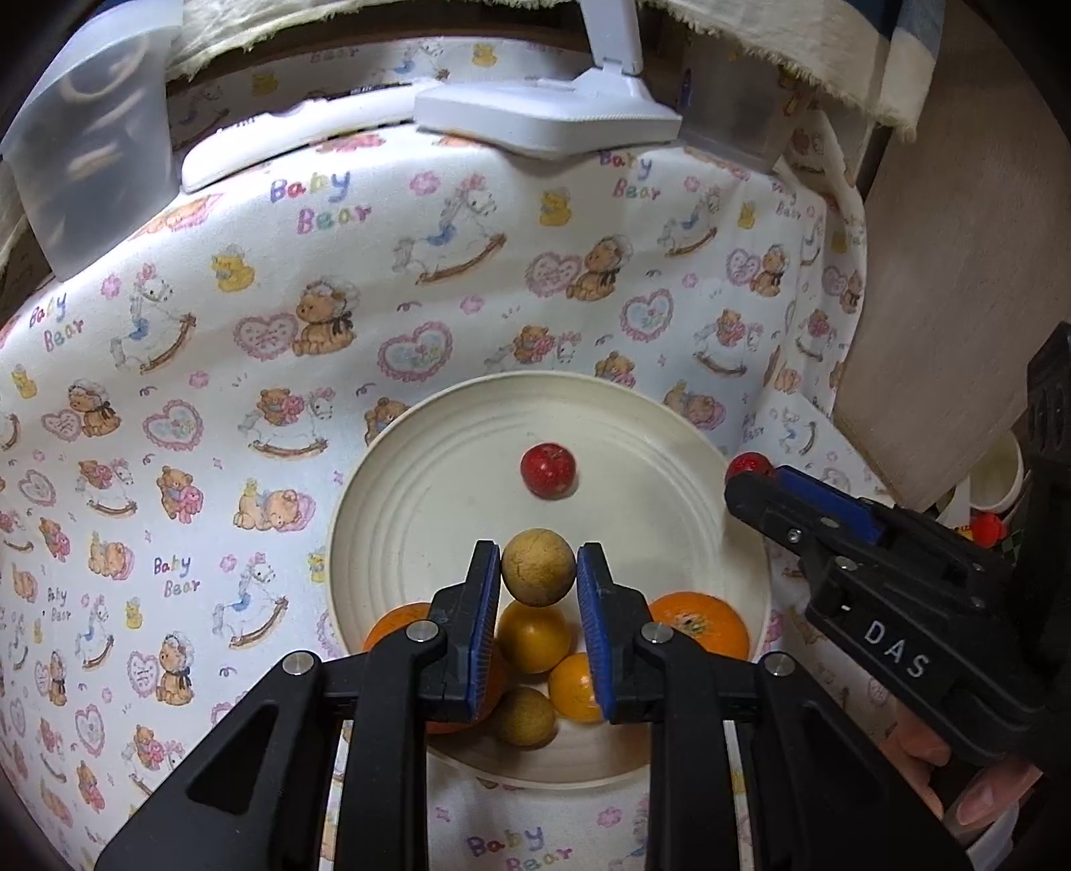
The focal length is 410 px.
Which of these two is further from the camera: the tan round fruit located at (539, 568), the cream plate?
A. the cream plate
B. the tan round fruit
A.
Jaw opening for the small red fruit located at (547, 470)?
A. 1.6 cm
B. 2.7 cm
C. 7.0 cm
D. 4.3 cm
B.
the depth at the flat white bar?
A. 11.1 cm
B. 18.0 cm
A.
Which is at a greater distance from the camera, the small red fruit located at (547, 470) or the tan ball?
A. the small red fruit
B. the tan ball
A.
